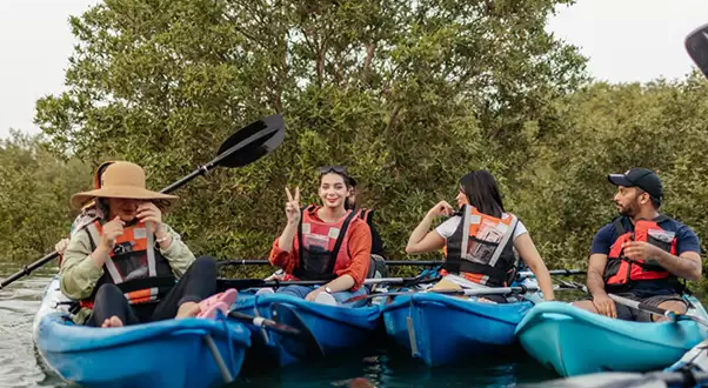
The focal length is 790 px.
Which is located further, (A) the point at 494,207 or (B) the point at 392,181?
(B) the point at 392,181

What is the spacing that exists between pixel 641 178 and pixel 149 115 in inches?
282

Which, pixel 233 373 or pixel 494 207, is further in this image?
pixel 494 207

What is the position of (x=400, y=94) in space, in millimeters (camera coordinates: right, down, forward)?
(626, -1343, 10655)

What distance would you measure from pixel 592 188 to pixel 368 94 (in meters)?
5.58

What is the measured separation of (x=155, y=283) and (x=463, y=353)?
88.2 inches

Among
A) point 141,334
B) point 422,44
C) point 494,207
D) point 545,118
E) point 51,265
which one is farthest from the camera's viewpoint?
point 51,265

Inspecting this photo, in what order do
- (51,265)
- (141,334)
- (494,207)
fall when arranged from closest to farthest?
(141,334) → (494,207) → (51,265)

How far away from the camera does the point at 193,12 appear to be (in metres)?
10.4

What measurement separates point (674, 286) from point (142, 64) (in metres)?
7.34

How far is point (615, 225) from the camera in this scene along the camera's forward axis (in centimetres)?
568

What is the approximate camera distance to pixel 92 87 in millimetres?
11132

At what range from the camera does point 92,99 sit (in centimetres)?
1115

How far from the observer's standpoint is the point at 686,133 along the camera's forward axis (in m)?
13.8

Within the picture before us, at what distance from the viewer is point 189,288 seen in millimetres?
4636

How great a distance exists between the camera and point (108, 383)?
162 inches

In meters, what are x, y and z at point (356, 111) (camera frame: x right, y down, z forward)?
(0.04, -1.07, 10.12)

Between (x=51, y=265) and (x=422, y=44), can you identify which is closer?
(x=422, y=44)

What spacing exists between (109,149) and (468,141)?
5010mm

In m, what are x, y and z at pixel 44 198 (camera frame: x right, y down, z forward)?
(-6.22, 0.08, 15.55)

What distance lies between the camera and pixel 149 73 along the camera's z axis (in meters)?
10.5

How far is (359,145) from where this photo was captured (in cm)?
1051

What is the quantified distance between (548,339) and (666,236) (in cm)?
118
